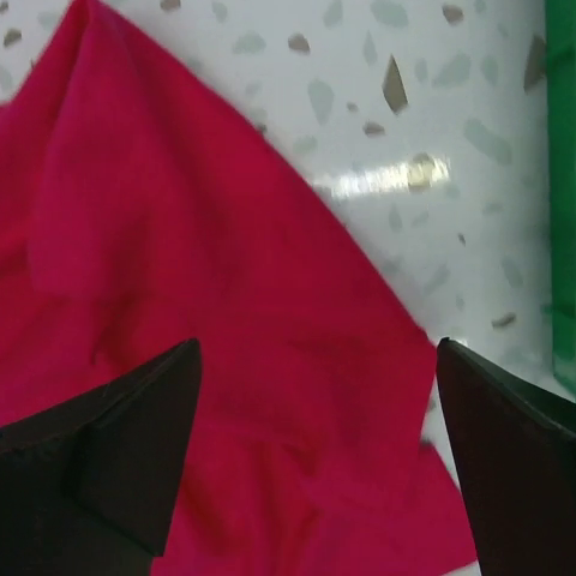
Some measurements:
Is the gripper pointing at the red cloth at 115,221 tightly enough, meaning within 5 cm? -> No.
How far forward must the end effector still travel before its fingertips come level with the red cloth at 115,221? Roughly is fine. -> 9 cm.
